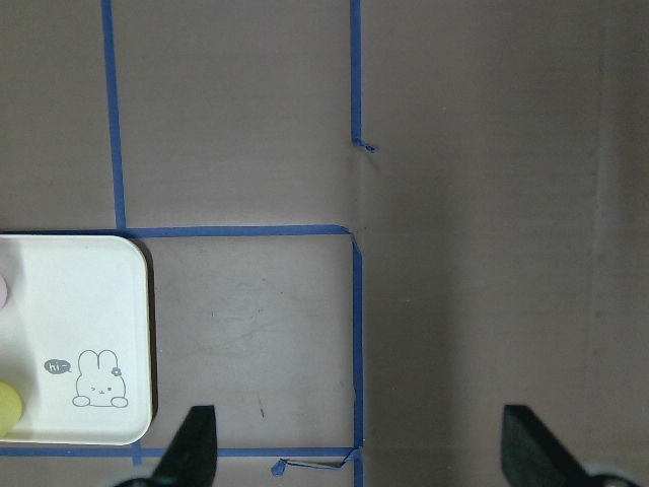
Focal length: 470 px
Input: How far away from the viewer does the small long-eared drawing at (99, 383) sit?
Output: approximately 49.6 centimetres
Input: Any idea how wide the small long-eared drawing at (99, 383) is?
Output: approximately 4.7 centimetres
